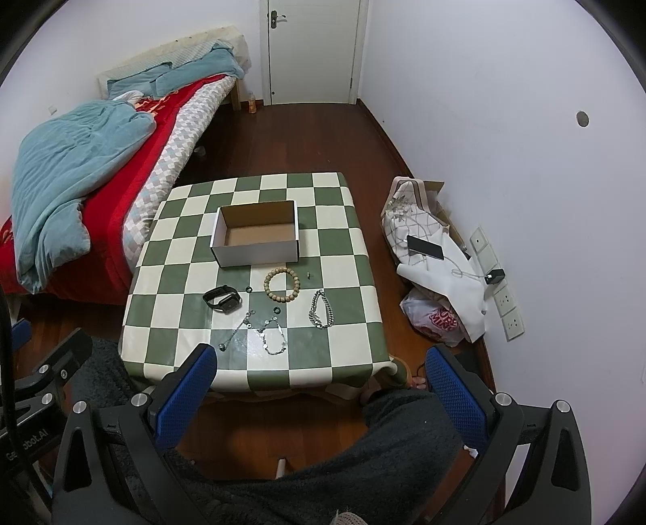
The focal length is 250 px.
Distance of the spot at pixel (419,229) from the lens? Measure in inches. Answer in a sentence.
=> That's 37 inches.
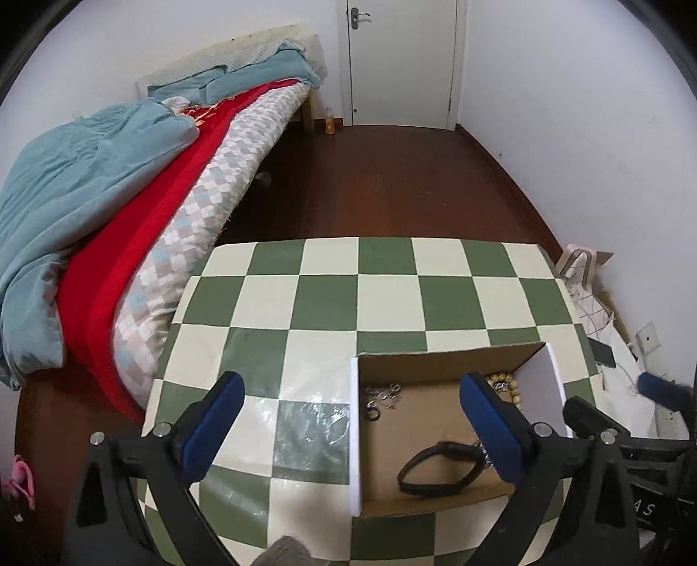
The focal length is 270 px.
Distance of the spot at pixel (428,174) from the lens? Measure in inches. Answer in a sentence.
=> That's 53 inches.
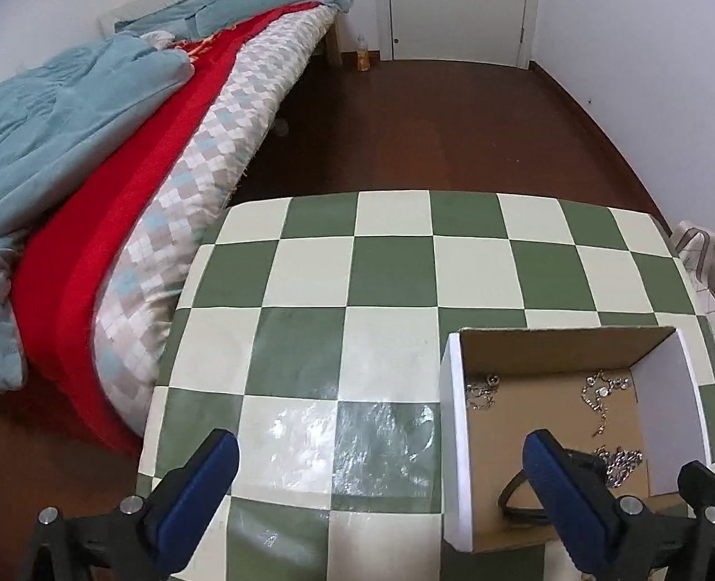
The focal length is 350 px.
Distance of the spot at pixel (530,577) from the lens? Measure in inches. Answer in a sentence.
=> That's 6 inches.
